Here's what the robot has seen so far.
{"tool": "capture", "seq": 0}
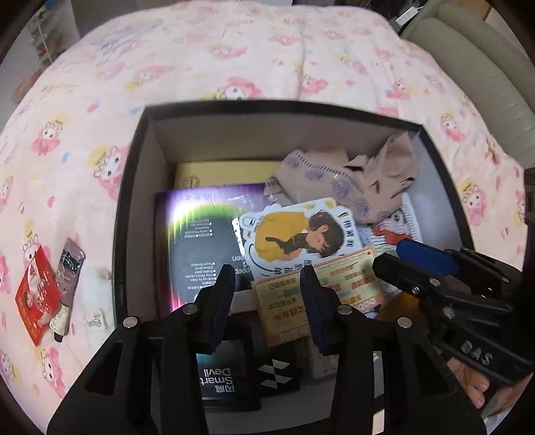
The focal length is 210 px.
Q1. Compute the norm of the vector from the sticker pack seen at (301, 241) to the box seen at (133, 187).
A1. About 129 mm

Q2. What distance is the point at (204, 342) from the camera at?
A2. About 64 mm

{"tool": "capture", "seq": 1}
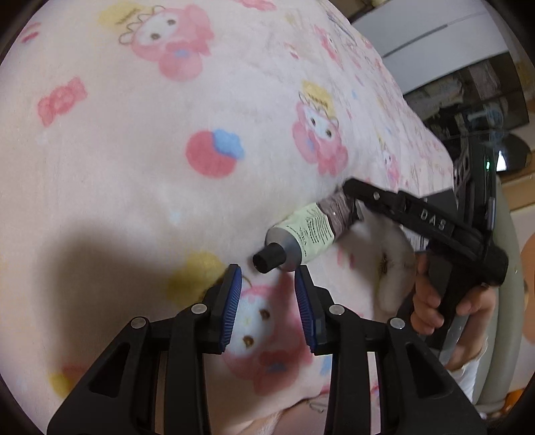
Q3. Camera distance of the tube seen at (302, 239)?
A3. About 119 mm

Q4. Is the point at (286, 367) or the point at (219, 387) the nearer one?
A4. The point at (219, 387)

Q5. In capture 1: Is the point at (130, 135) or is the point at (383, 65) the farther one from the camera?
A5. The point at (383, 65)

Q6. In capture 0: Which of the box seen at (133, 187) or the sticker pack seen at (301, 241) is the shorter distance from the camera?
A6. The box

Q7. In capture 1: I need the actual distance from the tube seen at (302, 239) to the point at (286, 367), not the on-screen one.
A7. About 81 mm

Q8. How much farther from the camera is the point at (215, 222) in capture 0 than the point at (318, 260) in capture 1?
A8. 22 mm

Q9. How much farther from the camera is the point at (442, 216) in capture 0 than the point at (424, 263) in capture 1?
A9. 29 mm

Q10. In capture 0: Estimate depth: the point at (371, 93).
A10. About 324 mm

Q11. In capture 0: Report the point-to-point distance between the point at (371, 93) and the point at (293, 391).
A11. About 484 mm

